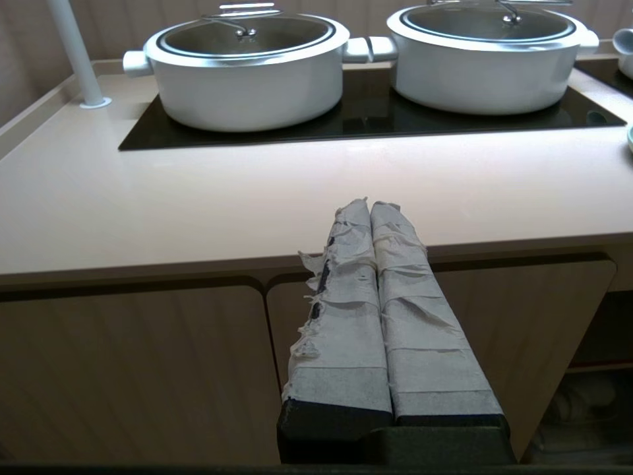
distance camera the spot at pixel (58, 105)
0.836 metres
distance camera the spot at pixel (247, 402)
0.588 metres
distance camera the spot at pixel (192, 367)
0.537 metres
